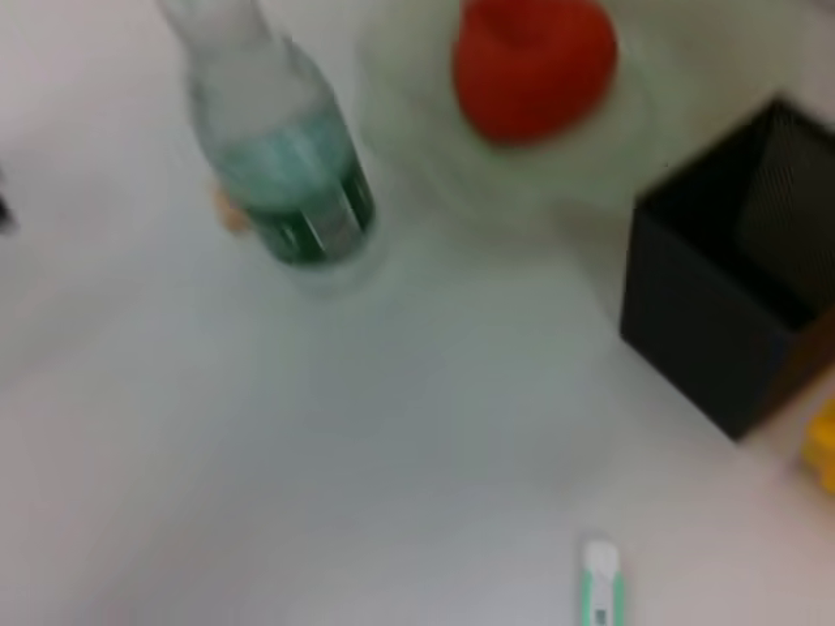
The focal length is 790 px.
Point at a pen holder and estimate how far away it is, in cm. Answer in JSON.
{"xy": [724, 300], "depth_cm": 26.4}
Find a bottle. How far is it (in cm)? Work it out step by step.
Position in the image: (279, 168)
Opposite edges: (202, 149), (334, 98)
Span in the image = sqrt((334 - 202)^2 + (149 - 98)^2) = 142 px
Real span ≈ 5.7 cm
Distance = focal length * real span / span in the image = 790 * 5.7 / 142 = 31.7 cm
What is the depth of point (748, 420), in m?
0.307
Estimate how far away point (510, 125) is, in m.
0.399
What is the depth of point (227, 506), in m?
0.348
